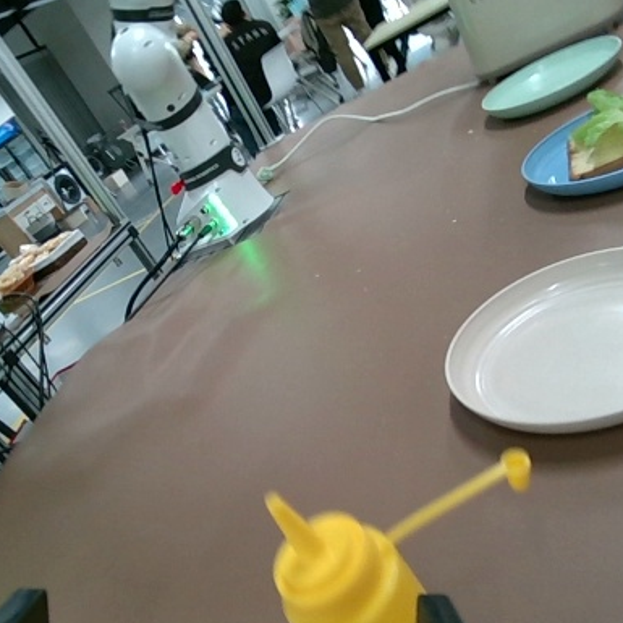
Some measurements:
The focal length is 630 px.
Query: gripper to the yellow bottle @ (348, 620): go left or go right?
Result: right
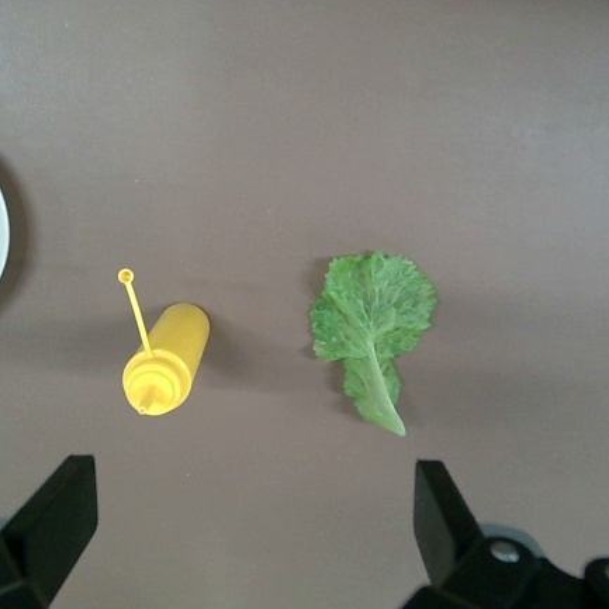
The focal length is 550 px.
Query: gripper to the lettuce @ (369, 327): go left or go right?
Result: right
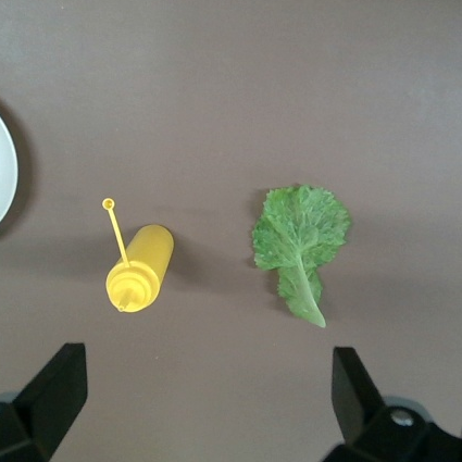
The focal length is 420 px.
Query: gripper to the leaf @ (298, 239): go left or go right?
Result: right
